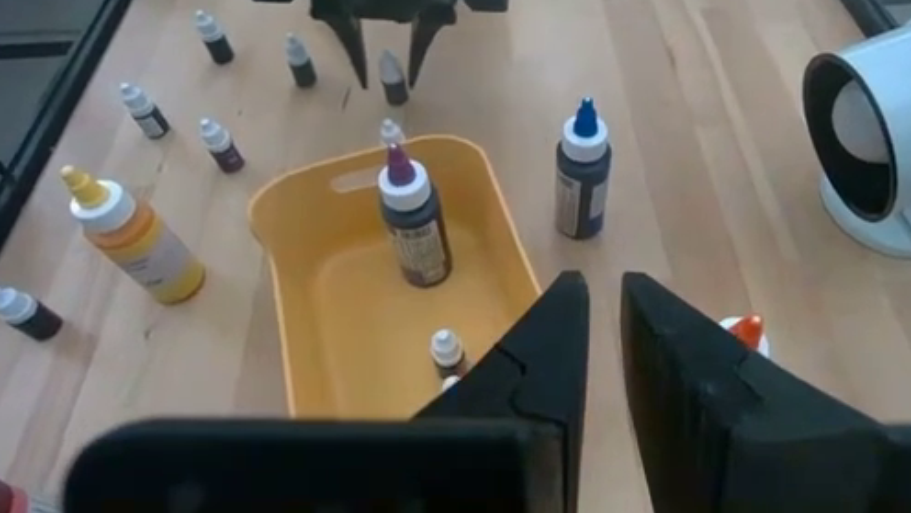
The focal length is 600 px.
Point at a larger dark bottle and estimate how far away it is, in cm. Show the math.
Location: (410, 230)
Endpoints: (386, 223), (442, 205)
Apparent span = √((442 − 386)² + (223 − 205)²) = 59 px
Actual span ≈ 3.4 cm
Depth = focal length × actual span ÷ apparent span = 600 × 3.4 ÷ 59 = 34.6 cm
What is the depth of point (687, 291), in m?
0.404
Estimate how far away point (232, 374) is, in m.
0.368
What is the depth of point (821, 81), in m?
0.384
